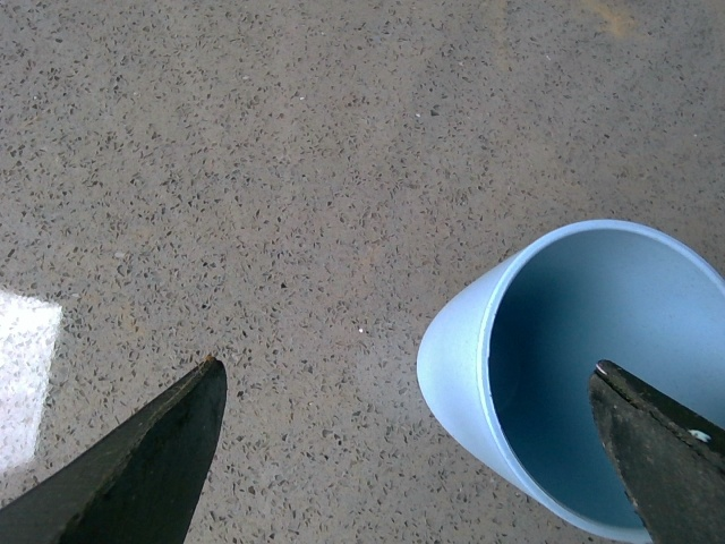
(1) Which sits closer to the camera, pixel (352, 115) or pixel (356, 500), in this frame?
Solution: pixel (356, 500)
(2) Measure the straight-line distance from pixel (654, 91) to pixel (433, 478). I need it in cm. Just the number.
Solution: 25.7
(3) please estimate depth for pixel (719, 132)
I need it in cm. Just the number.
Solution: 26.8
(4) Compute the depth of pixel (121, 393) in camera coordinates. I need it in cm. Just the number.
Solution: 18.7
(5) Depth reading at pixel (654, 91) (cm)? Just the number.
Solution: 26.8
